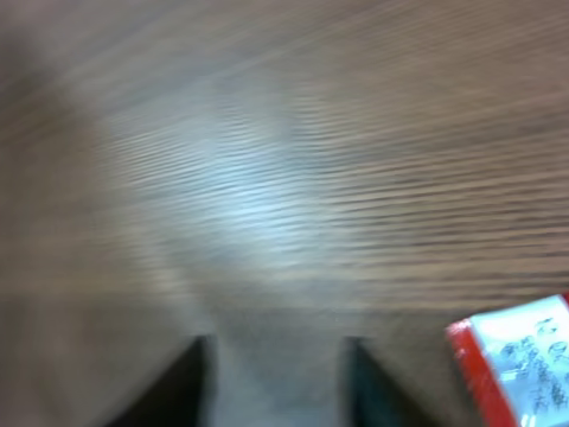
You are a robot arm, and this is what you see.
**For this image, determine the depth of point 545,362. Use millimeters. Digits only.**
109

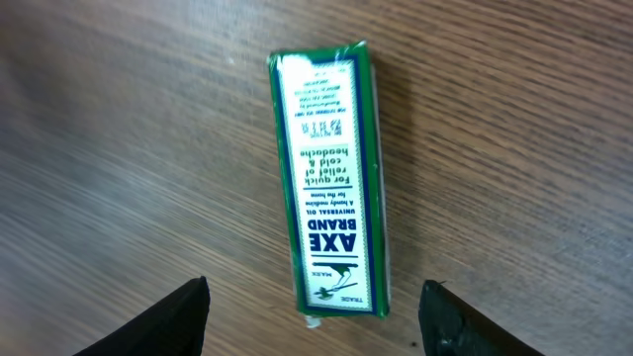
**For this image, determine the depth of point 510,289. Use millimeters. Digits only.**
124

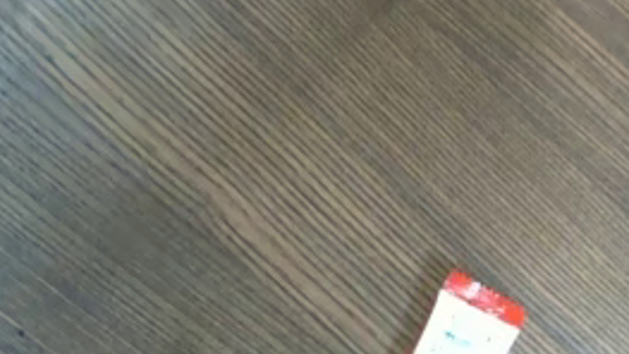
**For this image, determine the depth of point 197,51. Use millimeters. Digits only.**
248

